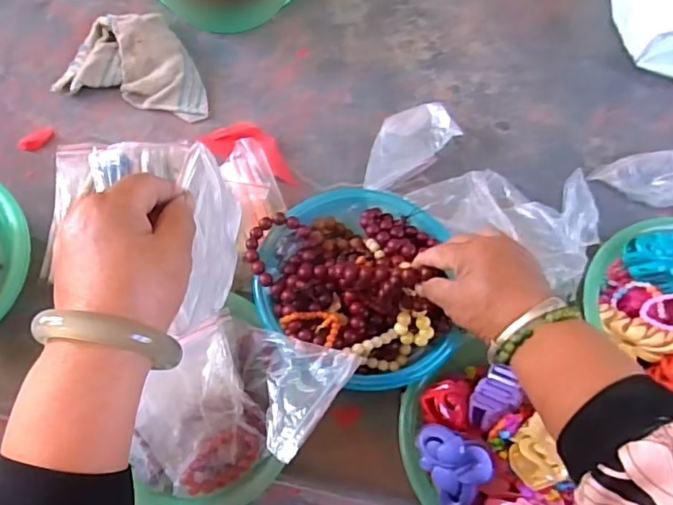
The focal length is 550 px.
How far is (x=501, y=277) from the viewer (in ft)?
1.409

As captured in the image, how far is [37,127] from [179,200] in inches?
20.31

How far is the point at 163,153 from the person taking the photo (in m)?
0.603

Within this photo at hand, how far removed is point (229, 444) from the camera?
1.628ft

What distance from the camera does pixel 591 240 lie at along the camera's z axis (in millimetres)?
712

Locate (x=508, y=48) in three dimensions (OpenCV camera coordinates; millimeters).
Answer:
(233, -282, 895)

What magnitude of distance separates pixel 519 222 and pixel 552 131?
0.579 feet

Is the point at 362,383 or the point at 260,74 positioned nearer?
the point at 362,383

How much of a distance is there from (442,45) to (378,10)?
0.106m

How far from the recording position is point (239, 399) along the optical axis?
516 mm

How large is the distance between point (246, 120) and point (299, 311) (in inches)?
12.60

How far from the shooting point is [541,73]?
88.9 cm

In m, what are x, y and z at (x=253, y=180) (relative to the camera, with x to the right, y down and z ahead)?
(-0.109, -0.086, 0.694)

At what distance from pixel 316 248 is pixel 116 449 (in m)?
0.406

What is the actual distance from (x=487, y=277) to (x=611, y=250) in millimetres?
309

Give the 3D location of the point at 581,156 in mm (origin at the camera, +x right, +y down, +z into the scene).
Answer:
(312, -118, 828)

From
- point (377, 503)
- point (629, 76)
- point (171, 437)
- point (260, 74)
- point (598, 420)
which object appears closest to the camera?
point (598, 420)

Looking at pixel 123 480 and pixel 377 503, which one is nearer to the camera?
pixel 123 480

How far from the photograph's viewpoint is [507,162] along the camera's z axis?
799 millimetres

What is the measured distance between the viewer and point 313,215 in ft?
2.055

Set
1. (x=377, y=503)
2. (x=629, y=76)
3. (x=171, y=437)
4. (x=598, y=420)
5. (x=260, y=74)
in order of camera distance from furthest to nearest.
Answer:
(x=629, y=76)
(x=260, y=74)
(x=377, y=503)
(x=171, y=437)
(x=598, y=420)

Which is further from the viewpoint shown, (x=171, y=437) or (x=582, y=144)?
(x=582, y=144)

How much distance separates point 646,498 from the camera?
1.050 ft
